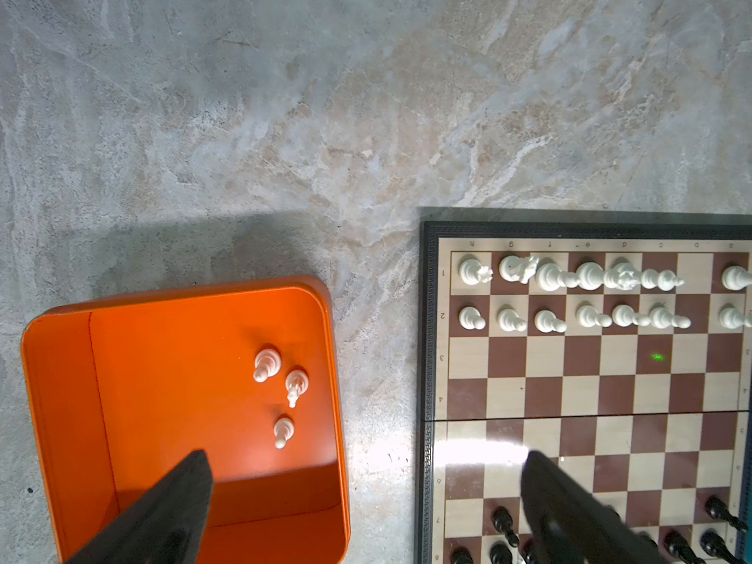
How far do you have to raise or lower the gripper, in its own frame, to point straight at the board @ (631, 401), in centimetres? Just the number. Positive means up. -12.3
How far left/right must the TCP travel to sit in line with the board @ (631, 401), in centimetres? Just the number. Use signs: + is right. +22.2
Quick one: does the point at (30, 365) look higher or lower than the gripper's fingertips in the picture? Higher.
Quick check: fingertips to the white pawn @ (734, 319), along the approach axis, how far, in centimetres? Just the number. 15.9
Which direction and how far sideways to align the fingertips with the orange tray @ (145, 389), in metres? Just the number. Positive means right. -0.169
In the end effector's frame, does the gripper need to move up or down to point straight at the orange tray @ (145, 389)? down
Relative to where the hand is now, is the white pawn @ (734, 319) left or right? right
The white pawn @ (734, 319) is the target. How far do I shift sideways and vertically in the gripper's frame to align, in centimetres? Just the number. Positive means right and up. +29.8, -6.1
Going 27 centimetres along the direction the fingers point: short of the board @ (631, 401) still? No.
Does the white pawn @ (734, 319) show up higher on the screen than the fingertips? Yes.
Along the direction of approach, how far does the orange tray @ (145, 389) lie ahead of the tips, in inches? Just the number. 5.4
